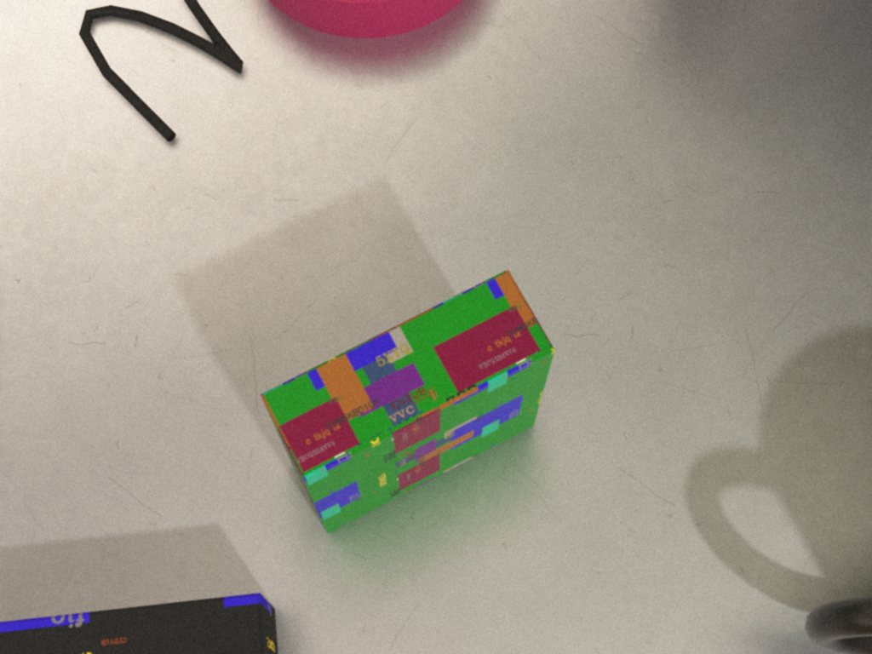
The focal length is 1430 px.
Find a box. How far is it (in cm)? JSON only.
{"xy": [413, 400], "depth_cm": 37.3}
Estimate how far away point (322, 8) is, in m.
0.487
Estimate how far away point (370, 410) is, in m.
0.372
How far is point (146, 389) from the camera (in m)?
0.464
